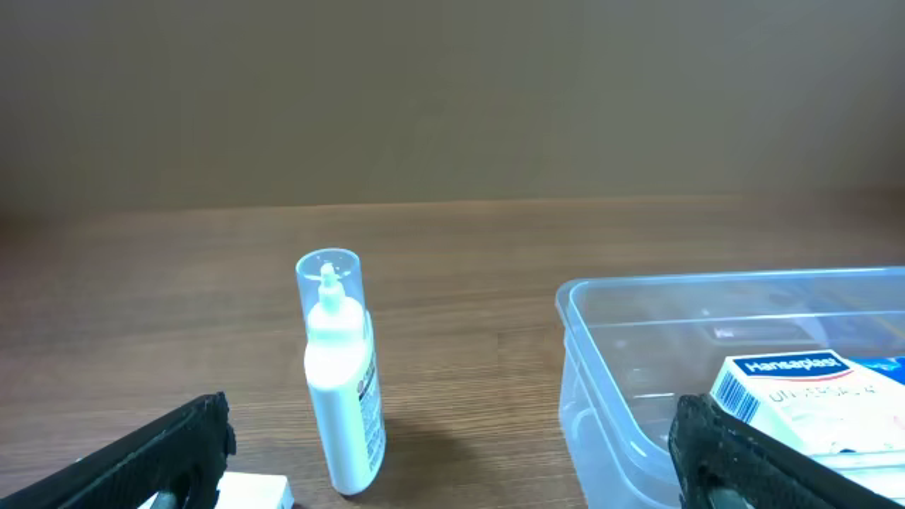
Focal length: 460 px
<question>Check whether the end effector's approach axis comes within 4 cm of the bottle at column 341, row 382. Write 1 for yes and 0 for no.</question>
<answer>0</answer>
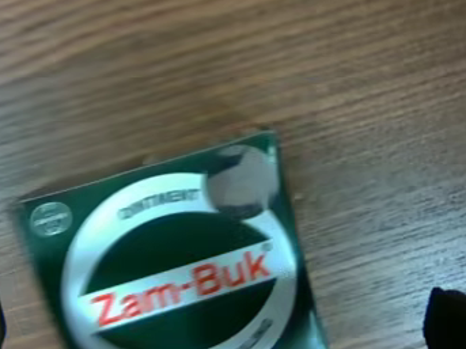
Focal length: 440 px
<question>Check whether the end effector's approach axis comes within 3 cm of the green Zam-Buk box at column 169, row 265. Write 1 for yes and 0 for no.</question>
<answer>1</answer>
